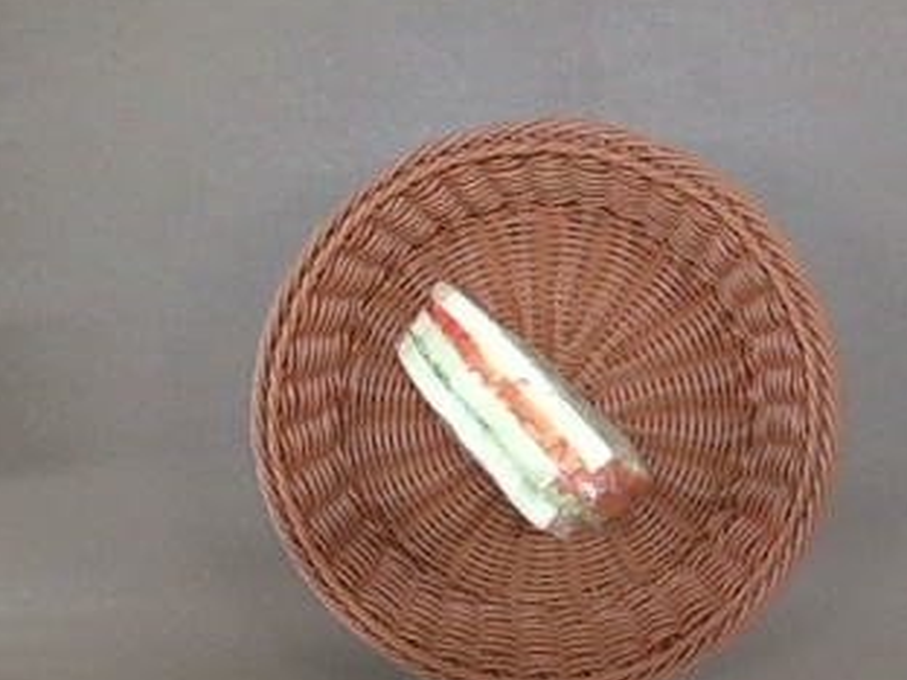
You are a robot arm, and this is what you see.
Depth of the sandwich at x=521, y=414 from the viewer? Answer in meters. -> Approx. 0.512 meters.
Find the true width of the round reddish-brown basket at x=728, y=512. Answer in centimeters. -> Approx. 29.2 centimeters.
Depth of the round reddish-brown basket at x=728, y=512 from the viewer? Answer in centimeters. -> Approx. 60.4 centimeters.
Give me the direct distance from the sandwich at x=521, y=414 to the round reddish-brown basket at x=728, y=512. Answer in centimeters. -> Approx. 15.0 centimeters.
